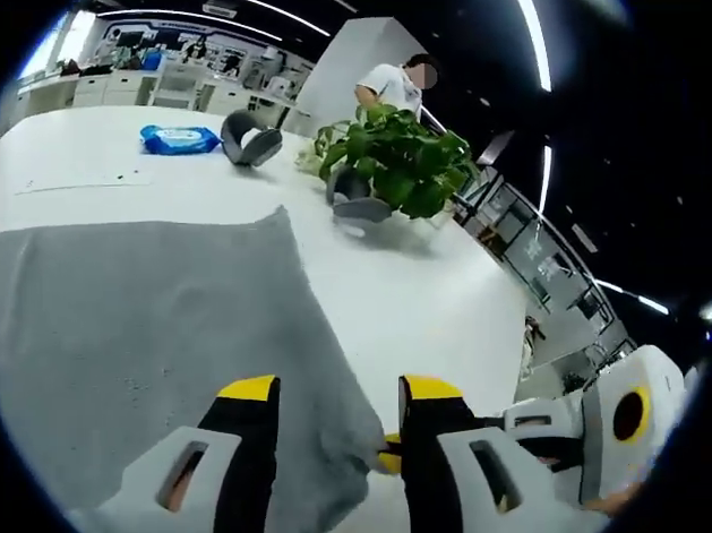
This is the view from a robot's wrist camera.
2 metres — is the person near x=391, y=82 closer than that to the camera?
Yes
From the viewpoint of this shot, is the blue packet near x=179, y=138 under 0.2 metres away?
No
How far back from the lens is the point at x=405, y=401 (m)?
0.078 metres
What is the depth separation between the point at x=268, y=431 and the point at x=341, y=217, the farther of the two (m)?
0.386 metres
